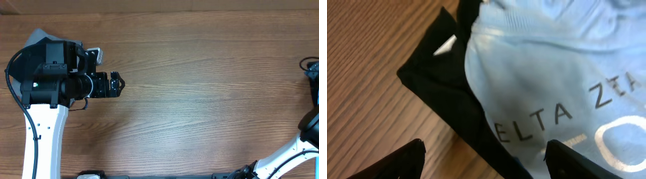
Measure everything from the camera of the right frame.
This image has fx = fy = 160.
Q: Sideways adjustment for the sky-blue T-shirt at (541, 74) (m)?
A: 0.041 to the right
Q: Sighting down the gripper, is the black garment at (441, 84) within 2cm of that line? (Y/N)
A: N
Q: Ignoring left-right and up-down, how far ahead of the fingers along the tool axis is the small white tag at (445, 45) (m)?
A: 0.081
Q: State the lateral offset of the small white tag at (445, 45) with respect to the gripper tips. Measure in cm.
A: 3.7 to the left
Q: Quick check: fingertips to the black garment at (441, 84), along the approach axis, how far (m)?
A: 0.062
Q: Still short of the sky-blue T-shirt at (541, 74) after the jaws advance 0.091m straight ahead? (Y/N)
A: N
